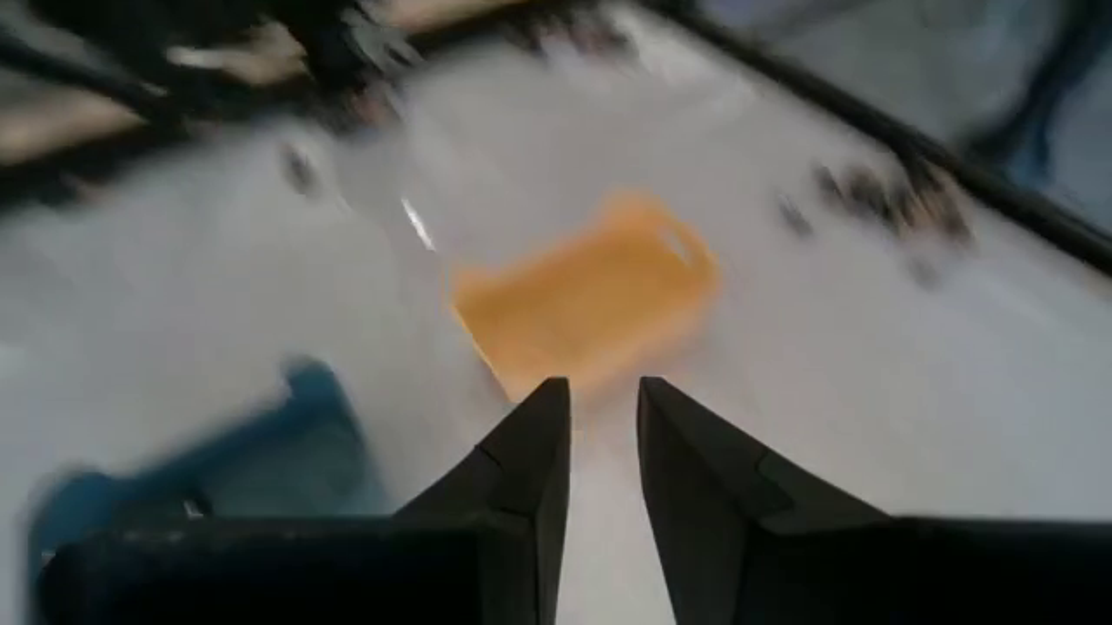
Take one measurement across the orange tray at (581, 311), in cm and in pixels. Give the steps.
Physical span ~ 16.4 cm
Edge pixels: (480, 355), (703, 241)
Span in the image = sqrt((703 - 480)**2 + (355 - 241)**2) = 250 px
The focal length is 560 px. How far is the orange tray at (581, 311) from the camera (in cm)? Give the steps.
Distance = focal length * physical span / span in the image = 560 * 16.4 / 250 = 36.7 cm
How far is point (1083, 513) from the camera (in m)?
0.30
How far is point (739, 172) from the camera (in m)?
0.48
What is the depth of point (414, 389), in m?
0.37
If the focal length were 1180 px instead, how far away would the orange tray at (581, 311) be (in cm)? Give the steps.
Distance = focal length * physical span / span in the image = 1180 * 16.4 / 250 = 77.4 cm
